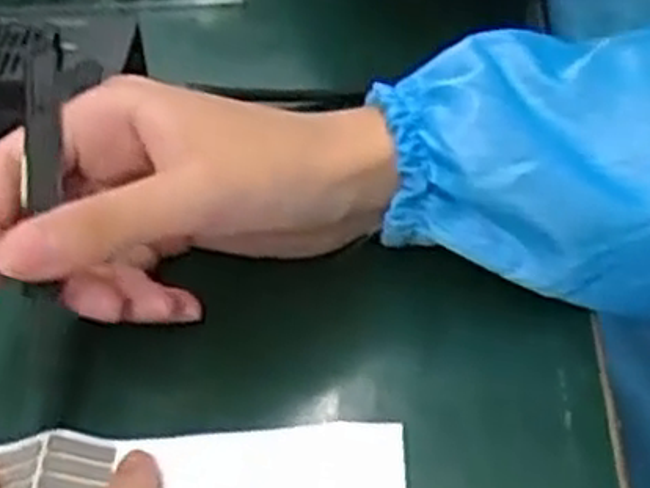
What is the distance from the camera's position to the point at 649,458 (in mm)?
600

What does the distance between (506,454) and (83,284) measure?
0.137m

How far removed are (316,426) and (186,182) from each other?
0.083 m

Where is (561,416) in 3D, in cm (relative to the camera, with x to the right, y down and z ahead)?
(7.3, 5.4, 32.9)

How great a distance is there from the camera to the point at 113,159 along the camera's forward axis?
13.74 inches

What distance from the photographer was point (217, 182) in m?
0.323

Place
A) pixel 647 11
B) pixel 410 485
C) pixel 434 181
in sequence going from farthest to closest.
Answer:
pixel 647 11, pixel 434 181, pixel 410 485

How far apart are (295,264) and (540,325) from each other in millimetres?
89

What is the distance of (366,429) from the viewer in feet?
1.081

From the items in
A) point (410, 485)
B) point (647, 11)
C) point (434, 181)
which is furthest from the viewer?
point (647, 11)

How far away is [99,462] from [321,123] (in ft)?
0.420

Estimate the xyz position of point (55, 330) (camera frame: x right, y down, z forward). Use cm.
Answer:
(-8.6, 2.8, 35.8)

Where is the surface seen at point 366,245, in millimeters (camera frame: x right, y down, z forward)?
(15, 1, 383)

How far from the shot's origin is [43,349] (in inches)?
14.06

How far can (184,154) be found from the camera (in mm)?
328

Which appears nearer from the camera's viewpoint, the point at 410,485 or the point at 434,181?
the point at 410,485

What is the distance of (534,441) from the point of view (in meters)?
0.322

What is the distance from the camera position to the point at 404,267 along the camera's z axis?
378 millimetres

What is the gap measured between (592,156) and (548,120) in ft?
0.066

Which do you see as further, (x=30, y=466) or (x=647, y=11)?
(x=647, y=11)

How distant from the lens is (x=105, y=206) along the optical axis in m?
0.322

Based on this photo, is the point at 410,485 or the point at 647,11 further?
the point at 647,11

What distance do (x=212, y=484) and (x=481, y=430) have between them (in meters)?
0.081
